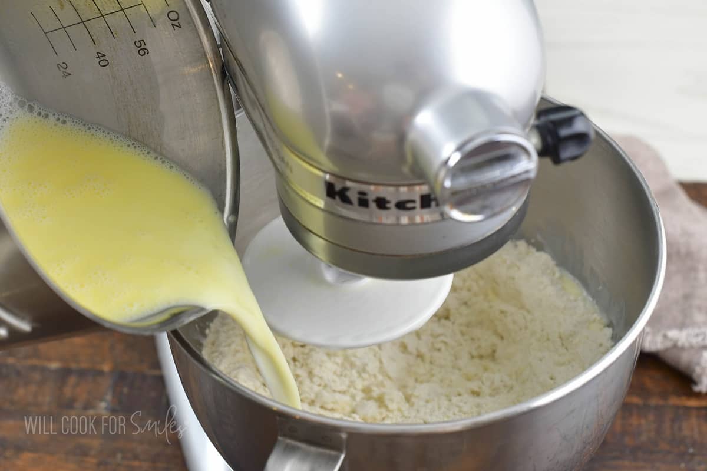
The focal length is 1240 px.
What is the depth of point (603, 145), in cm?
66.9
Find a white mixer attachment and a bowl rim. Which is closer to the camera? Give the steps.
White mixer attachment: pixel (332, 296), depth ≈ 64.4 cm
Bowl rim: pixel (490, 415), depth ≈ 54.0 cm
Comparison: 54.0 < 64.4
Closer to the camera: bowl rim
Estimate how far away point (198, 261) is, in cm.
61.3
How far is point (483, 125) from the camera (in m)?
0.477
